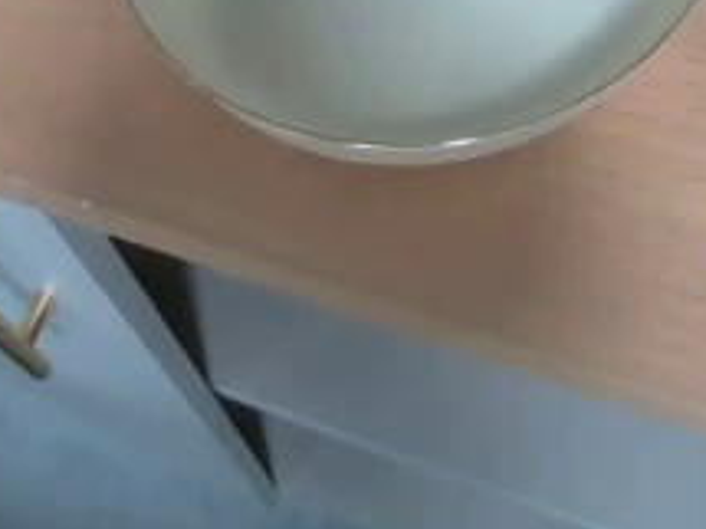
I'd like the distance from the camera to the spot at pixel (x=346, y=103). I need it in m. 0.271 m.
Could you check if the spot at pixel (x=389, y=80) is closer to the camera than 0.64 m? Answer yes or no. yes
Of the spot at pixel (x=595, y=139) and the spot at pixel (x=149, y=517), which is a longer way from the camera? It would be the spot at pixel (x=149, y=517).
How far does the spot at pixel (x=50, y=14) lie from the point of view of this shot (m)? About 0.294 m.
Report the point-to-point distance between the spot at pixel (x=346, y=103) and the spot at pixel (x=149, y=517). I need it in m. ~0.799 m
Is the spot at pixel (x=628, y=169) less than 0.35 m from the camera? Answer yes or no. yes
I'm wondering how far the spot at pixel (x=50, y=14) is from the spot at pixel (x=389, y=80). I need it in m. Around 0.098 m.
